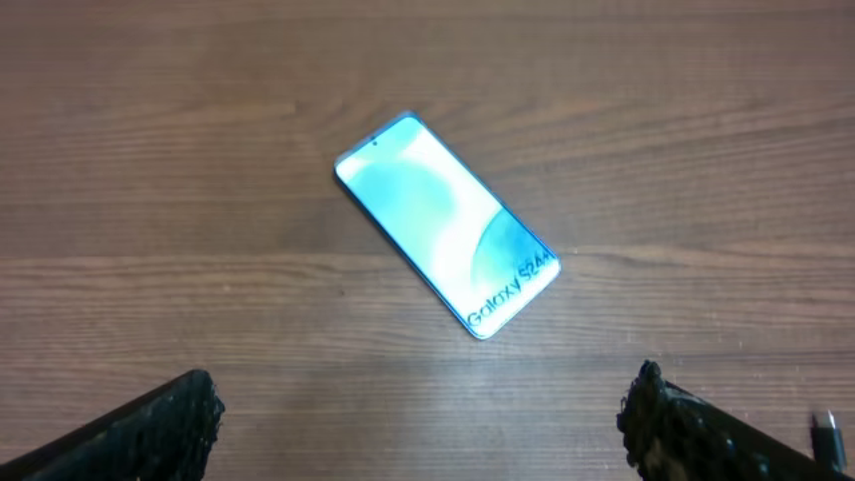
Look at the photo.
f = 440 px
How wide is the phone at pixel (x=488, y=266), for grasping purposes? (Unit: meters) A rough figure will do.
Approx. 0.07 metres
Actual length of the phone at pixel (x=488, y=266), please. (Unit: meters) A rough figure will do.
Approx. 0.16 metres
